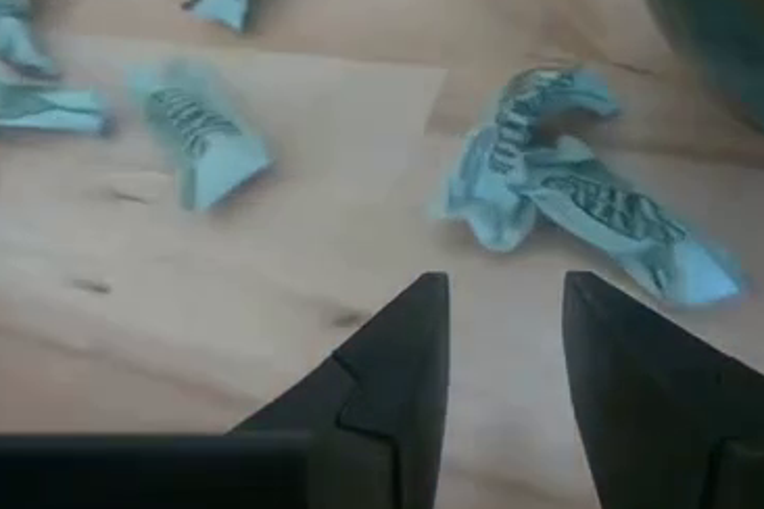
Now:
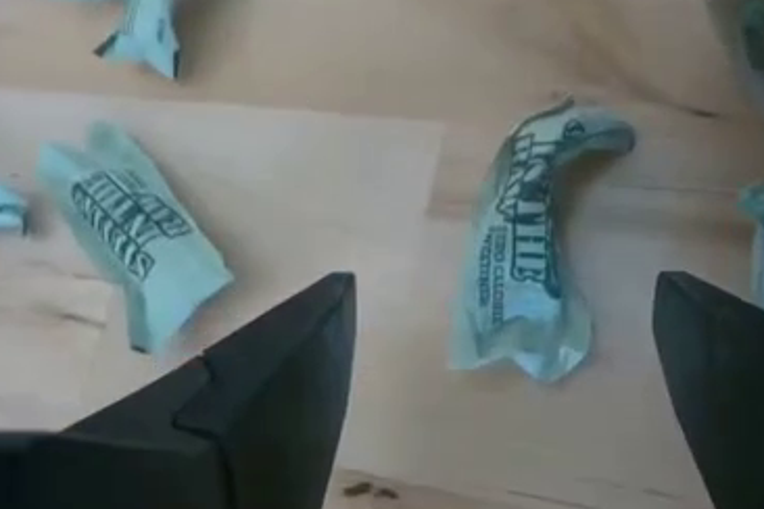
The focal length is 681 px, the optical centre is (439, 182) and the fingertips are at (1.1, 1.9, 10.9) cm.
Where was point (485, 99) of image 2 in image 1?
[483, 55]
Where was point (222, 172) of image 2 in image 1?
[268, 96]
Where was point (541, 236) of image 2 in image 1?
[519, 142]
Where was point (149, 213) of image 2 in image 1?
[209, 116]
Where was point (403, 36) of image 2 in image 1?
[424, 12]
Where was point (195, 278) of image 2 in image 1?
[238, 163]
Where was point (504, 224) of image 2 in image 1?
[494, 125]
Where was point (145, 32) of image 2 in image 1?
out of view
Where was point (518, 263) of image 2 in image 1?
[496, 157]
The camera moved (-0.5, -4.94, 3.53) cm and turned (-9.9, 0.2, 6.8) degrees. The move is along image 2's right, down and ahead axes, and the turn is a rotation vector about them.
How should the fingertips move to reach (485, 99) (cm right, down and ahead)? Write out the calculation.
Same point in image 1: (483, 55)
Lens distortion: small
With the camera's turn undone = (483, 55) rotated by (9.9, -0.2, -6.8) degrees = (459, -76)
Disparity in y = -76 - 99 = -175 px
Pixels from centre = -76 - 182 = -258 px
Depth = (focal length * move down - pixels from centre * move ahead) / disparity = (681 * (-4.94) - (-258) * 3.53) / (-175) = (-3364.14 - (-910.74)) / (-175) = -2453.4 / (-175) = 14.0 cm
Right of the camera = (x - centre x) * depth / focal length = (485 - 439) * 14.0 / 681 = 0.9 cm
Down from the camera = (y - centre y) * depth / focal length = (99 - 182) * 14.0 / 681 = -1.7 cm
From the fingertips = (right, down, depth) - fingertips = (0.9, -1.7, 14.0) - (1.1, 1.9, 10.9) = (-0.2, -3.6, 3.1) cm
Between the fingers? no
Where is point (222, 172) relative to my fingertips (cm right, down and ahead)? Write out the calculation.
Same point in image 1: (268, 96)
Lens distortion: small
With the camera's turn undone = (268, 96) rotated by (9.9, -0.2, -6.8) degrees = (243, -5)
Disparity in y = -5 - 172 = -177 px
Pixels from centre = -5 - 182 = -187 px
Depth = (focal length * move down - pixels from centre * move ahead) / disparity = (681 * (-4.94) - (-187) * 3.53) / (-177) = (-3364.14 - (-660.11)) / (-177) = -2704.03 / (-177) = 15.3 cm
Right of the camera = (x - centre x) * depth / focal length = (222 - 439) * 15.3 / 681 = -4.9 cm
Down from the camera = (y - centre y) * depth / focal length = (172 - 182) * 15.3 / 681 = -0.2 cm
From the fingertips = (right, down, depth) - fingertips = (-4.9, -0.2, 15.3) - (1.1, 1.9, 10.9) = (-6.0, -2.1, 4.4) cm
Between the fingers? no
